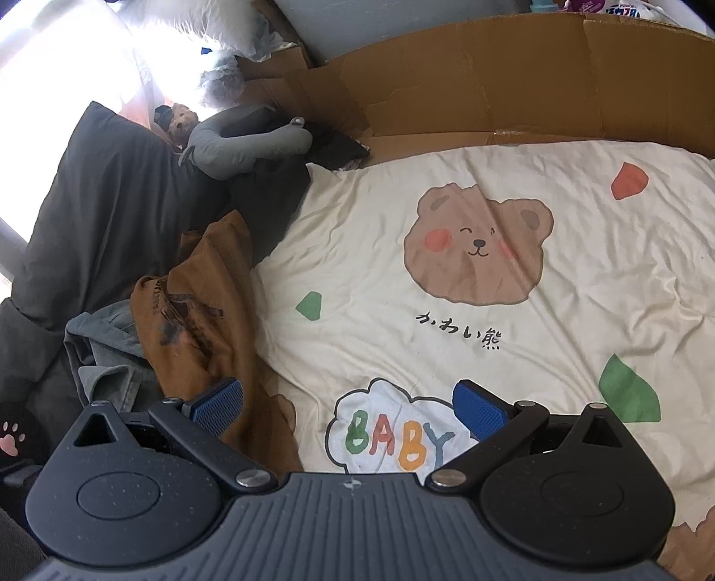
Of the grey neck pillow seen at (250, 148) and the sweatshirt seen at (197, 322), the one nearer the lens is the sweatshirt.
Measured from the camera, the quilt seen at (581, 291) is 30.0 cm away.
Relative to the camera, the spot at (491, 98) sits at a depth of 48.9 cm.
